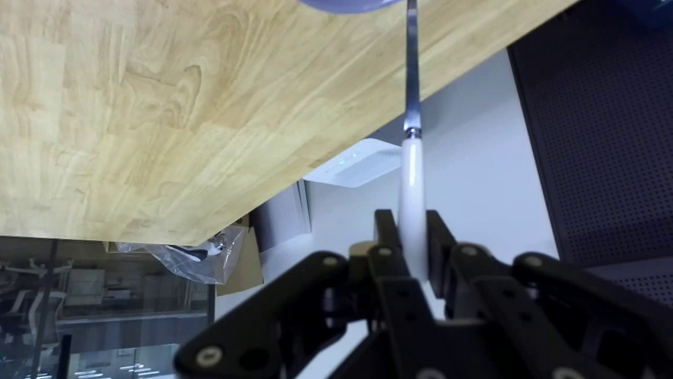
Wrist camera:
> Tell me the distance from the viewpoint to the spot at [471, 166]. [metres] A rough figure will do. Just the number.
1.08
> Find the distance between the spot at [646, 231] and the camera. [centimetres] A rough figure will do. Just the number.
73
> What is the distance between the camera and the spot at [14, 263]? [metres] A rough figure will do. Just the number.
4.30
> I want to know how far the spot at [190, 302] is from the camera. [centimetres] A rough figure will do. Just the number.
491
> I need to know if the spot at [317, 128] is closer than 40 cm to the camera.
no
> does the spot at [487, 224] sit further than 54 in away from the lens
no
